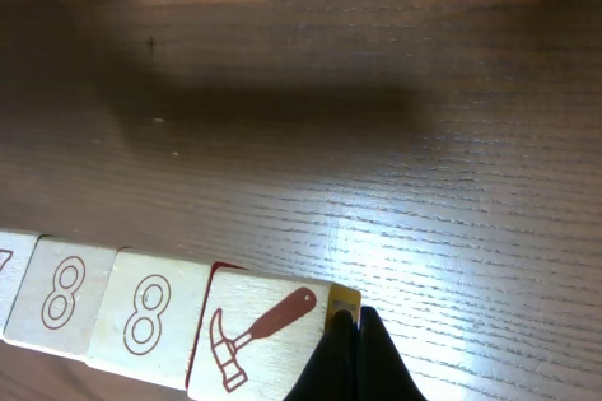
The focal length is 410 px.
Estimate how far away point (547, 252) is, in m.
0.16
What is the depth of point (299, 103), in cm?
17.3
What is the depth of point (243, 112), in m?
0.18
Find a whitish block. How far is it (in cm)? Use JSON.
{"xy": [50, 326], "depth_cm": 11.3}
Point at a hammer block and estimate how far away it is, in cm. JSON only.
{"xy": [267, 312], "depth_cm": 9.7}
